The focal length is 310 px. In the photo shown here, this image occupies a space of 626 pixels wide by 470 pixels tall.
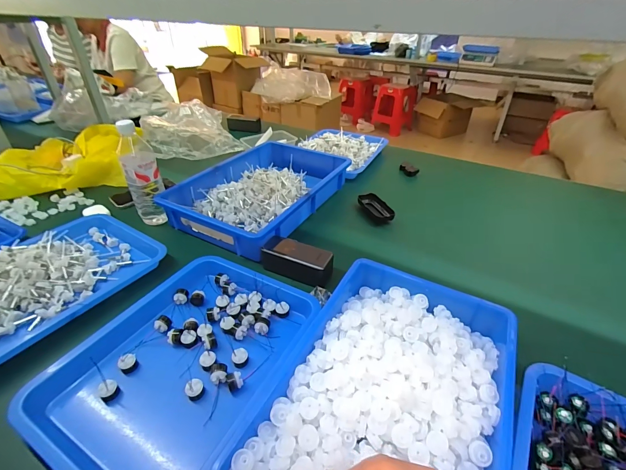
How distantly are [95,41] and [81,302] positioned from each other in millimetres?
2183

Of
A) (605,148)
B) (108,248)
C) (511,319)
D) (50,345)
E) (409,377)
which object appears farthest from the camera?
(605,148)

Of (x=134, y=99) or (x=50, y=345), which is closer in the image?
(x=50, y=345)

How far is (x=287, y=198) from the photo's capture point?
0.775m

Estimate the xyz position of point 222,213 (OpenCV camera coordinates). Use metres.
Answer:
(-0.214, -0.051, 0.739)

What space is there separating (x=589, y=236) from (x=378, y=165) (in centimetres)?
57.2

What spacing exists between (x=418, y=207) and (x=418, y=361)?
62.9cm

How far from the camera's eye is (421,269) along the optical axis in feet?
2.969

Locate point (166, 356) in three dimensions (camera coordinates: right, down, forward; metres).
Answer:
(-0.213, 0.177, 0.452)

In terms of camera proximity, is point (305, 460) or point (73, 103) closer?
point (305, 460)

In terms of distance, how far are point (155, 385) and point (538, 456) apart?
18.57 inches

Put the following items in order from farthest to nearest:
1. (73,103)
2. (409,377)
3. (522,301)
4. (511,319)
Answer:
1. (73,103)
2. (522,301)
3. (511,319)
4. (409,377)

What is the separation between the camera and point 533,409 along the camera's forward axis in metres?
0.369

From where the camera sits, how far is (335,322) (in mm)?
441

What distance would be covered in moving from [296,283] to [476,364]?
32.1 cm

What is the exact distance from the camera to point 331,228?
2.431 feet

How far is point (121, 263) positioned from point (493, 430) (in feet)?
2.149

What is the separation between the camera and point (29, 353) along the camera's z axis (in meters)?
0.472

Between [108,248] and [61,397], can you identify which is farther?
[108,248]

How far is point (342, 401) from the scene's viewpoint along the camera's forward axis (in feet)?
1.139

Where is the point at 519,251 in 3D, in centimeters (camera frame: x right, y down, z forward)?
(55.2, 4.4, 83.5)

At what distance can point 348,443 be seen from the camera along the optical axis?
327 mm

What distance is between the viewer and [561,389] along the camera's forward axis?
39.3 cm
